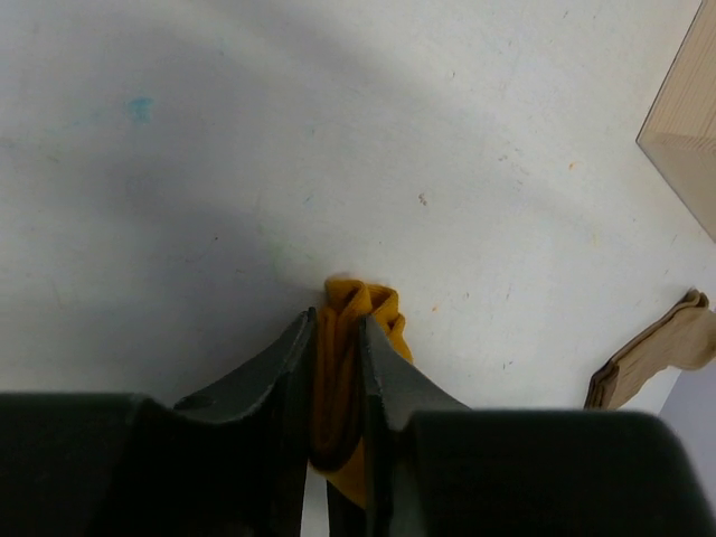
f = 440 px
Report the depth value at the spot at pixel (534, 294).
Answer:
about 25.6cm
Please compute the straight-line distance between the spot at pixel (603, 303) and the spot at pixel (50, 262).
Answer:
about 34.2cm
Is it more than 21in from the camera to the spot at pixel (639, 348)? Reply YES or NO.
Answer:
NO
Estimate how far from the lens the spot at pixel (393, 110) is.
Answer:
about 14.8cm
